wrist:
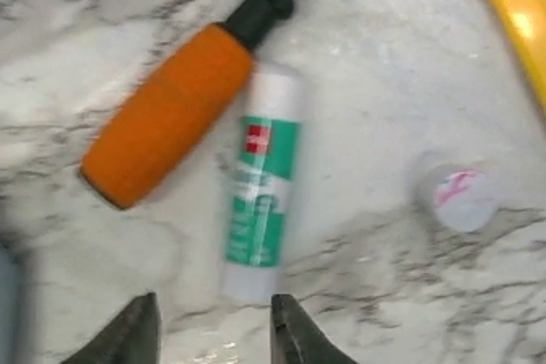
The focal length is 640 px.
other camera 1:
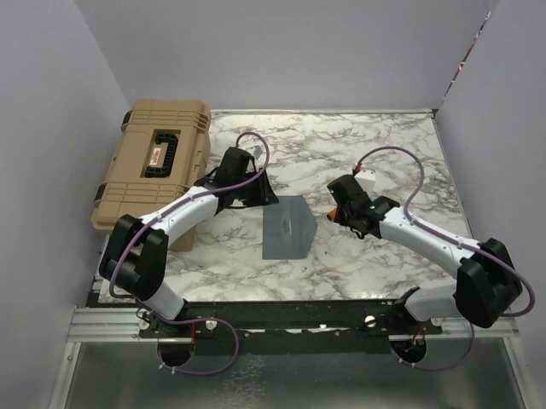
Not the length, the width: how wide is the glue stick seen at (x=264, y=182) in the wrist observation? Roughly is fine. Around 19 millimeters, I'd say.
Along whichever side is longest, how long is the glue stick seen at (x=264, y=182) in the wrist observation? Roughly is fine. Around 77 millimeters, longest side.
